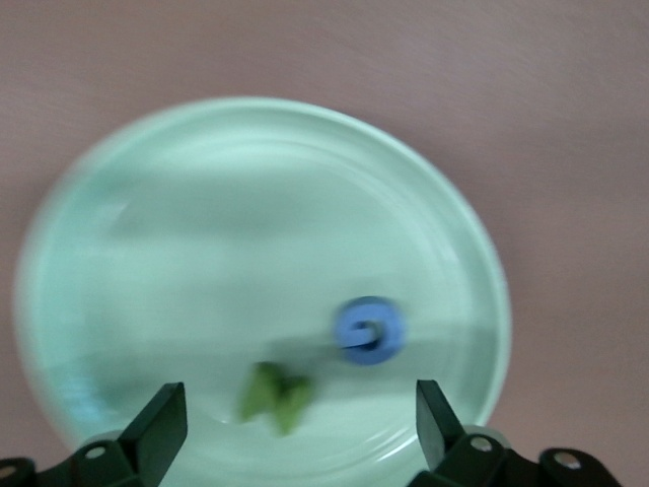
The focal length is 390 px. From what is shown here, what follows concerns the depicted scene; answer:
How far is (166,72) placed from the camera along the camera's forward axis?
155mm

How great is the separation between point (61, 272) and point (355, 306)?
0.411 ft

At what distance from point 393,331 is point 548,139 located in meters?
0.102

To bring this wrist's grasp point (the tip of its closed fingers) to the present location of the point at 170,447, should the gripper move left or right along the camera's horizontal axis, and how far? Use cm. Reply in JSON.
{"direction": "left", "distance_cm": 4.3}

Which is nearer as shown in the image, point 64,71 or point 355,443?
point 64,71

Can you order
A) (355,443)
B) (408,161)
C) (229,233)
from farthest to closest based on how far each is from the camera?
(355,443) > (229,233) > (408,161)

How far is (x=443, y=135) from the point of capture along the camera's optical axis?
15.9 centimetres

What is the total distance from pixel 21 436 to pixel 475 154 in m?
0.264

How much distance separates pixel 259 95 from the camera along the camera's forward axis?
0.513ft

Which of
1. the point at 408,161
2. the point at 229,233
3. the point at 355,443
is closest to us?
the point at 408,161

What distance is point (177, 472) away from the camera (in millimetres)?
194

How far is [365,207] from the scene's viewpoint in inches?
6.38

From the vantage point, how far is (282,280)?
0.173m

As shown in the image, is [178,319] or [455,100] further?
[178,319]

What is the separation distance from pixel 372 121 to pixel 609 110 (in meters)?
0.094

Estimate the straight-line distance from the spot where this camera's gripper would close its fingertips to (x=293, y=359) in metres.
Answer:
0.021

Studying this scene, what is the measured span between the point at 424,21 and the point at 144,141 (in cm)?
11.5

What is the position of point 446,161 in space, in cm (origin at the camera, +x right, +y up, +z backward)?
(4.9, 3.4, -16.2)

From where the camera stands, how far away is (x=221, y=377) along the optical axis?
0.614ft

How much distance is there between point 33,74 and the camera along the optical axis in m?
0.157

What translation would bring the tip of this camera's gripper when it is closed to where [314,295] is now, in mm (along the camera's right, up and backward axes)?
(5, 37, -11)

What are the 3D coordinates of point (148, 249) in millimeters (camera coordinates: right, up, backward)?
(-78, -2, -171)

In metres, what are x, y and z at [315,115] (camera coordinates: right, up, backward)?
(-0.004, 0.046, -0.139)

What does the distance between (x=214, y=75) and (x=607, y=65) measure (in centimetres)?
15.3

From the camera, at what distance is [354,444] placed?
19.2 centimetres

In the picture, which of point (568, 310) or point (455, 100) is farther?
point (568, 310)

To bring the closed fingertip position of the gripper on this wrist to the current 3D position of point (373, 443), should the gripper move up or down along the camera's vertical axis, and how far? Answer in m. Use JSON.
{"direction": "down", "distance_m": 0.037}
